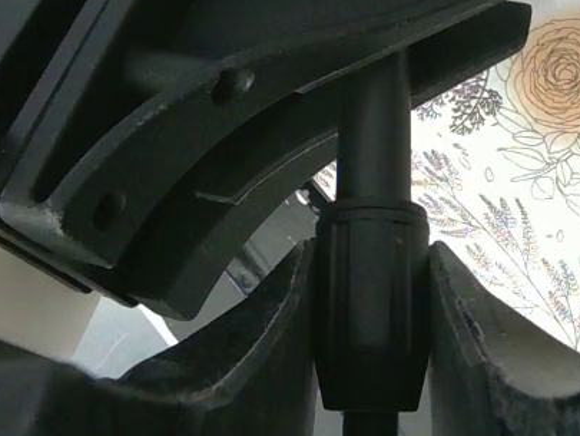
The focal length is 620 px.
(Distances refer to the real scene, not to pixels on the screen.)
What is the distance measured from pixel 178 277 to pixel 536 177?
0.137m

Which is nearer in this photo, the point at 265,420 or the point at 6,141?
the point at 265,420

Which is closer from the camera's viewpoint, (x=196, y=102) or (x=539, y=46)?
(x=196, y=102)

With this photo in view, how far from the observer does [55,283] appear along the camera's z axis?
0.141 meters

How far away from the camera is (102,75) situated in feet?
0.387

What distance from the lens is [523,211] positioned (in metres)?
0.223

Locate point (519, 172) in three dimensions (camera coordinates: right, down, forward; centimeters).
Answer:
(8.5, -1.6, 22.0)

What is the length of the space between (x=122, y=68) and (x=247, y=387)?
76 mm

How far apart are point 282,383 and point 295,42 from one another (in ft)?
0.229

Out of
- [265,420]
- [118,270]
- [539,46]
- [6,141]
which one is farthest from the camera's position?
[539,46]

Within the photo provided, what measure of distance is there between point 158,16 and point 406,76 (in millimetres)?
55

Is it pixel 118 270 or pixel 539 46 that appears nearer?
pixel 118 270

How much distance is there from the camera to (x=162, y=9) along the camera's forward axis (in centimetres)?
12.7

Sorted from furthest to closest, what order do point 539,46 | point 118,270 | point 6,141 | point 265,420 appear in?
point 539,46 → point 118,270 → point 6,141 → point 265,420

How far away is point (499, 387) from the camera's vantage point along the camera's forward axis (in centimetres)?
5.9

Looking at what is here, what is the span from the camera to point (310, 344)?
11.2cm

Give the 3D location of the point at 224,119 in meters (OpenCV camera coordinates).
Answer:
(-0.013, -0.020, 0.127)

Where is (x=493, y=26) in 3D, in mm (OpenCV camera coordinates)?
(53, -50, 153)

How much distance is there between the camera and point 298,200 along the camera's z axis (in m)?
0.275

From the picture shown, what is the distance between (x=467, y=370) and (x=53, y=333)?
0.336 feet

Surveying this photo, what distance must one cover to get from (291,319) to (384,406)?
36 millimetres

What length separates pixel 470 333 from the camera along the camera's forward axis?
0.283ft

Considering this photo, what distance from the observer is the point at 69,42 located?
0.120 metres
